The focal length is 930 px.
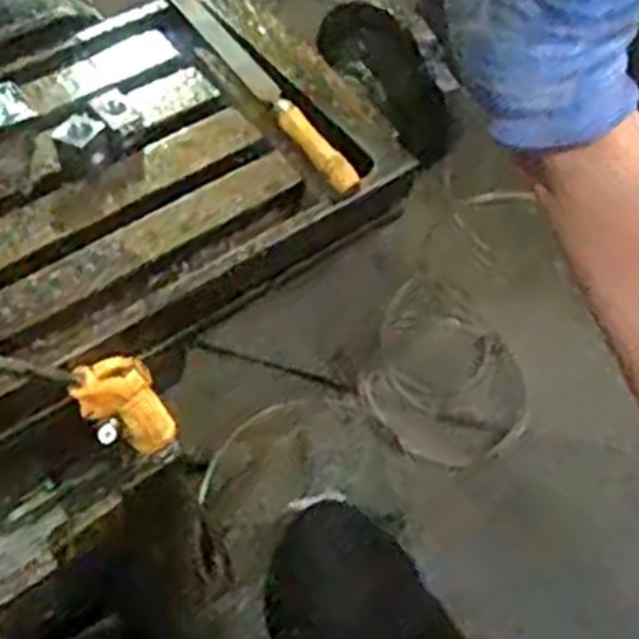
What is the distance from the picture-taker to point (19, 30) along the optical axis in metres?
0.632

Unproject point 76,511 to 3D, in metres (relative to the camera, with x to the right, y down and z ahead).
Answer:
(-0.178, 0.138, 0.684)

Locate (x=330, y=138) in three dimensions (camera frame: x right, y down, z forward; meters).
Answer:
(0.007, -0.128, 0.651)

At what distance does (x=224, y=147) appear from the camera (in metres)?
0.627

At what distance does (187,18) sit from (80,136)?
0.561ft

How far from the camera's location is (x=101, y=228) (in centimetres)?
57.5

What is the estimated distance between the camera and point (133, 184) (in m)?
0.591

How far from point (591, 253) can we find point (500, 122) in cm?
6.1

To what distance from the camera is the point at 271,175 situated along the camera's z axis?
2.013ft

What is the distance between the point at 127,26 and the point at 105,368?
28.3 cm

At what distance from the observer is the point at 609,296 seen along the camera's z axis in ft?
1.186

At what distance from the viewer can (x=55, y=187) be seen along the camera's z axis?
22.71 inches

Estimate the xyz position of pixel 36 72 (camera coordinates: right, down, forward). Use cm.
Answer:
(-20.2, -17.6, 63.0)

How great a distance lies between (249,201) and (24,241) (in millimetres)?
146

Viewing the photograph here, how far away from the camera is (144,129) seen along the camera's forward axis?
60.0 centimetres

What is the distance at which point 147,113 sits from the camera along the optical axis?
1.970 feet
